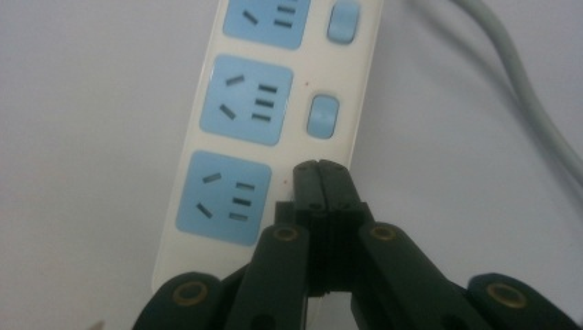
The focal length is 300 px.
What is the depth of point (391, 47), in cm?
15.9
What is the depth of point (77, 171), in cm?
15.3
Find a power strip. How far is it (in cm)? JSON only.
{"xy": [241, 116], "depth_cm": 12.6}
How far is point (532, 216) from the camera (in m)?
0.155
